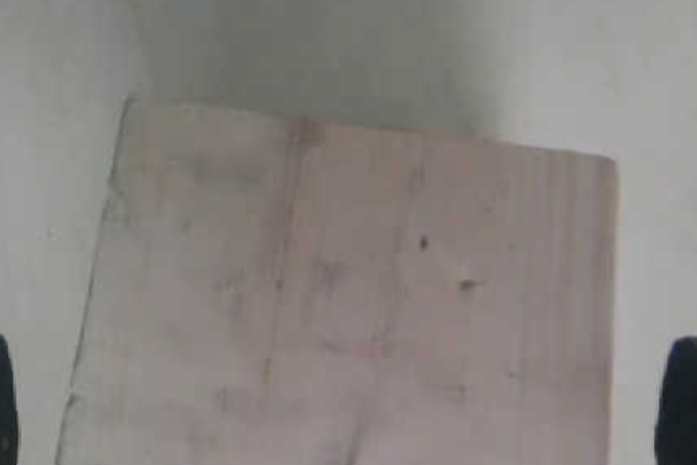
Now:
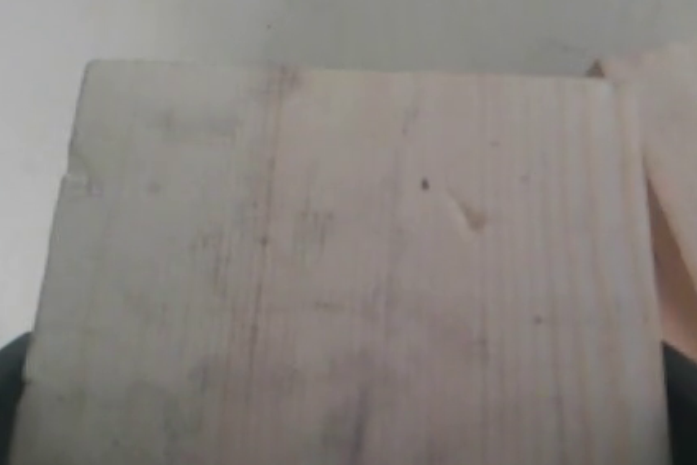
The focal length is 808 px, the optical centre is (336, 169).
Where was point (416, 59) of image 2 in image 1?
out of view
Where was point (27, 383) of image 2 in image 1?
on the gripper
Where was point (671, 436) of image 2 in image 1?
on the gripper
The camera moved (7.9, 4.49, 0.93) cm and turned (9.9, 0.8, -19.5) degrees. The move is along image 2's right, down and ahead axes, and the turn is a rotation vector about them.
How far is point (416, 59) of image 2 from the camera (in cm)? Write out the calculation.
In image 1: out of view, so can't triangulate
Depth ≈ 21.9 cm
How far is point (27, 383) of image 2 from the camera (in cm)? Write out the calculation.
In image 1: it moves with the camera, so can't triangulate
Depth ≈ 10.0 cm
